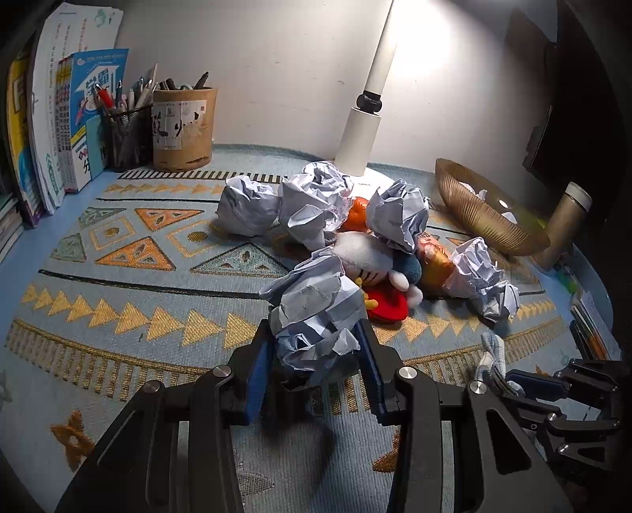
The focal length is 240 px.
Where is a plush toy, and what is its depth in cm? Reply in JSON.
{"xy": [367, 259], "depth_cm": 17.5}
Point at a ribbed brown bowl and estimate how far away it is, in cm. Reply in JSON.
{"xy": [521, 239], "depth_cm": 25.1}
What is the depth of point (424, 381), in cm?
7.1
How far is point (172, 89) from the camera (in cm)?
22.3
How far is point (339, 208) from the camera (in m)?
0.200
